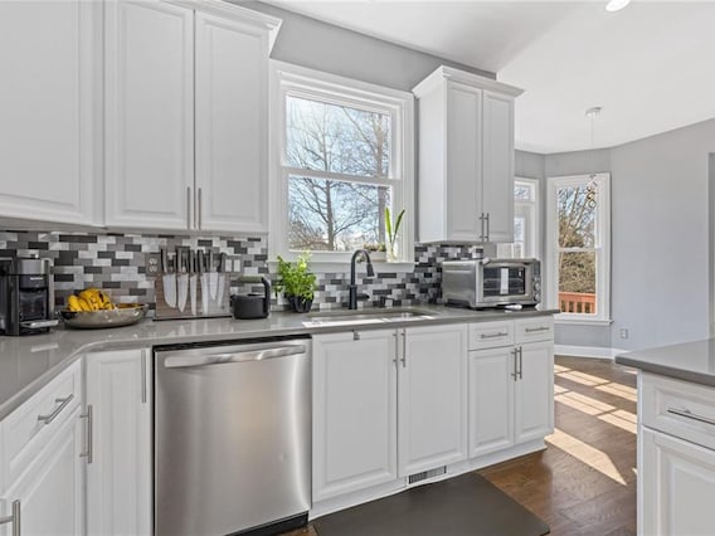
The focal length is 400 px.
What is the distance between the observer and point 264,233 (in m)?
2.23

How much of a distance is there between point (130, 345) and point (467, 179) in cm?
233

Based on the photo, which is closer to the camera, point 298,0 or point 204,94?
point 204,94

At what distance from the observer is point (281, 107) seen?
2612 millimetres

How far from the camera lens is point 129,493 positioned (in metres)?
1.57

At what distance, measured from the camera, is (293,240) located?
2.70 m

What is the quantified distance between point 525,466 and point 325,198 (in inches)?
85.0

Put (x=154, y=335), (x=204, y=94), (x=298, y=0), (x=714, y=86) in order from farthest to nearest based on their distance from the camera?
(x=714, y=86), (x=298, y=0), (x=204, y=94), (x=154, y=335)

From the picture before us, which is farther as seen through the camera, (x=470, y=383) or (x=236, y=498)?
(x=470, y=383)

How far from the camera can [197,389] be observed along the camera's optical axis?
1.67 m

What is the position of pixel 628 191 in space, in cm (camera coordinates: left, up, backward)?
(-349, 98, -512)

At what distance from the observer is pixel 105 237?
83.9 inches

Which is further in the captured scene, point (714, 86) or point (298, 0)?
point (714, 86)

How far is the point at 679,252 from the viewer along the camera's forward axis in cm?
467

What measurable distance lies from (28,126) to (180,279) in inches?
38.1

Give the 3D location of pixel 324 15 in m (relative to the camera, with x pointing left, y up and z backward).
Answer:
(0.22, 1.67, -2.66)

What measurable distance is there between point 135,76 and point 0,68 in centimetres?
58

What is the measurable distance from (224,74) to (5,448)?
1.84 metres

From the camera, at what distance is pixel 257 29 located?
2.15m

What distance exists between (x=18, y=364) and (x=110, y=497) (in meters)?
0.68

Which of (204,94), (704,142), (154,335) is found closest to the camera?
(154,335)

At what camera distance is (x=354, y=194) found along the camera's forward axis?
2922 millimetres

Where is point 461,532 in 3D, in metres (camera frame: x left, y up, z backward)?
(-0.48, -1.23, -1.85)
